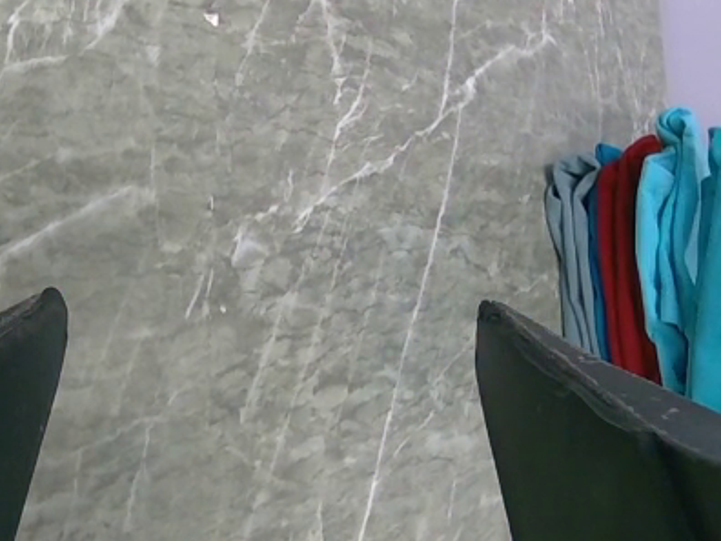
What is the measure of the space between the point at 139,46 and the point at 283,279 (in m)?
0.147

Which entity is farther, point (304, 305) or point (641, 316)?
point (641, 316)

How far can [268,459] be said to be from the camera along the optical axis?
1.260ft

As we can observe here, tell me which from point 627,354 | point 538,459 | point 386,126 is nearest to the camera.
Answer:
point 538,459

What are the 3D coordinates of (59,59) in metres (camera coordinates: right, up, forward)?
(-0.141, 0.098, 0.316)

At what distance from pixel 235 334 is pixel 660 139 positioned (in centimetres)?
37.7

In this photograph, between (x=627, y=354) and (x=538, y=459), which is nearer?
(x=538, y=459)

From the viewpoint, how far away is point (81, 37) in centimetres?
32.4

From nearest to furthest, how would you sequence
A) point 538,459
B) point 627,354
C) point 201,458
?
point 538,459
point 201,458
point 627,354

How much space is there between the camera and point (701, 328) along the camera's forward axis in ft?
1.707

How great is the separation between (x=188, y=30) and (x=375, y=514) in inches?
11.82

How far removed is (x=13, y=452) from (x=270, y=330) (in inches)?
10.67

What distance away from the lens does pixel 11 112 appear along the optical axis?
0.298 meters

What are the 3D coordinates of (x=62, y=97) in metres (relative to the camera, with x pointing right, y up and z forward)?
(-0.138, 0.080, 0.316)

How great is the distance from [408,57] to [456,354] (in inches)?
8.24

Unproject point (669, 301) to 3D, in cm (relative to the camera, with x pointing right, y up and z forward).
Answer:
(22.3, -2.2, 53.9)

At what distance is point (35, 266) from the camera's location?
0.991 ft

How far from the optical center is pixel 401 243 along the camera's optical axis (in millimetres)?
474

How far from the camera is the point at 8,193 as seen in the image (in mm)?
296

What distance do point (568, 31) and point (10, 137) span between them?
53.0 centimetres

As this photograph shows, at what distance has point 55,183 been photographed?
311 millimetres

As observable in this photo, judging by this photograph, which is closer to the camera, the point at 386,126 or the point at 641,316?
the point at 386,126

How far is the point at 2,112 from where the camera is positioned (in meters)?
0.296
